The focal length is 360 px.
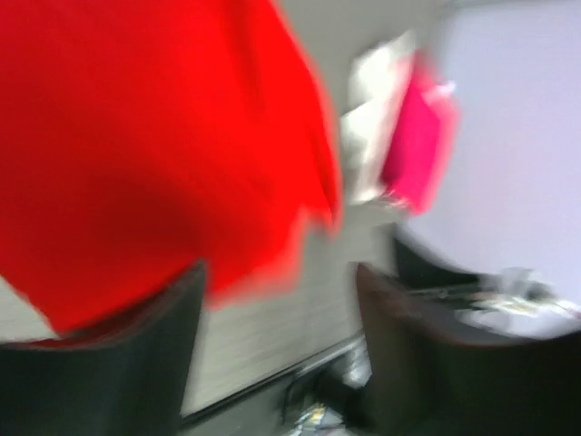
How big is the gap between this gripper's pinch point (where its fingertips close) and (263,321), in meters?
0.333

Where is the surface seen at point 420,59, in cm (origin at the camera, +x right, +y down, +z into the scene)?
(25.3, -31.3, 69.0)

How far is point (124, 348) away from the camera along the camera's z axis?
7.3 centimetres

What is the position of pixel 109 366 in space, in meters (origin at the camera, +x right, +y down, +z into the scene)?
(-0.034, 0.028, 0.066)

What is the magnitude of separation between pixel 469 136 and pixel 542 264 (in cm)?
28.9

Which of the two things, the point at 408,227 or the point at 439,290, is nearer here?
the point at 439,290

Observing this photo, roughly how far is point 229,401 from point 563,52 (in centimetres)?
82.1

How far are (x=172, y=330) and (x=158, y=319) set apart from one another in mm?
14

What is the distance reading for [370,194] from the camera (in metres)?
0.545

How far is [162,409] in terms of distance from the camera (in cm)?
9.4

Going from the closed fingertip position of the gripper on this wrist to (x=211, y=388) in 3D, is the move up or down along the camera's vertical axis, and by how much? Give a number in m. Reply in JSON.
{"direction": "down", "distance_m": 0.176}

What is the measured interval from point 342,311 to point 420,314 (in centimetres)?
57.5

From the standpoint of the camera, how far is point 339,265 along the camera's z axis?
0.596 metres

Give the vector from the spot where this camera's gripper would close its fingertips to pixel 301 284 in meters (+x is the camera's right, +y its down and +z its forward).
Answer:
(0.018, 0.075, 0.364)

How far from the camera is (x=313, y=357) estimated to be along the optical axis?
0.587 metres

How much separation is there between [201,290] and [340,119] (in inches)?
16.38

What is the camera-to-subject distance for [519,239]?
68.7 cm

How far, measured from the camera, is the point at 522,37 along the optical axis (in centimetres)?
69.5

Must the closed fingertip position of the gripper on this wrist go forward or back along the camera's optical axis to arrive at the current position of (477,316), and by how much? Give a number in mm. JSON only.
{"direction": "forward", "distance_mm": 227}

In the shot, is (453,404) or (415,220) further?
(415,220)

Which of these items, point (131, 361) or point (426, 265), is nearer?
point (131, 361)

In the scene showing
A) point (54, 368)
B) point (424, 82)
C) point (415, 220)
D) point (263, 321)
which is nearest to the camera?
point (54, 368)

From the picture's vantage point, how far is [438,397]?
7.1 centimetres

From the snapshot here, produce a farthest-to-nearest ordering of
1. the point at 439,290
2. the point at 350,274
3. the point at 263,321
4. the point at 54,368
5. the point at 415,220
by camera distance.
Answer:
the point at 415,220 → the point at 350,274 → the point at 263,321 → the point at 439,290 → the point at 54,368

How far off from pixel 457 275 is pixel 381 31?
0.394 m

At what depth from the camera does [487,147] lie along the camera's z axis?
726 mm

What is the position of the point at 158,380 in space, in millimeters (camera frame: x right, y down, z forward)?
(-34, 41, 92)
